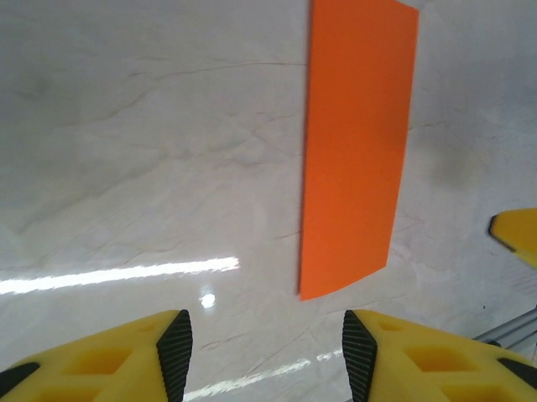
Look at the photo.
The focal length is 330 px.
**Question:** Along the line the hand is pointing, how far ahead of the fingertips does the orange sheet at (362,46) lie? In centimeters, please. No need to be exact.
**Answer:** 16

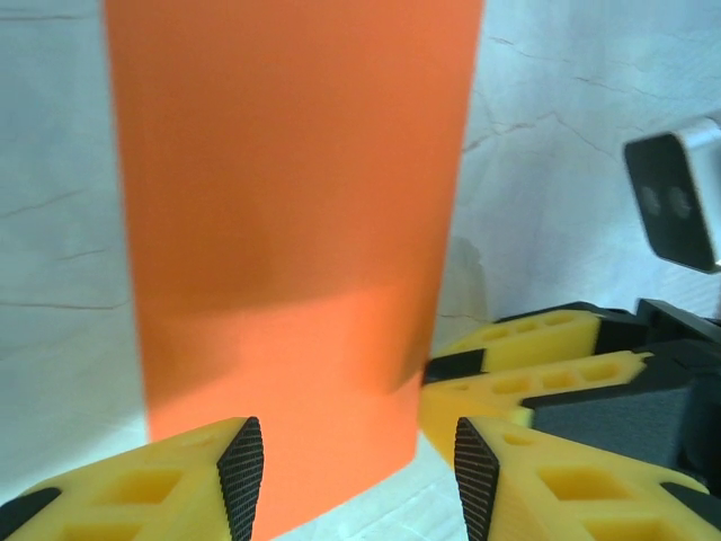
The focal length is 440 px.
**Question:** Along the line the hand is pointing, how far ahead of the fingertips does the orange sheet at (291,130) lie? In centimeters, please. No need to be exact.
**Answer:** 4

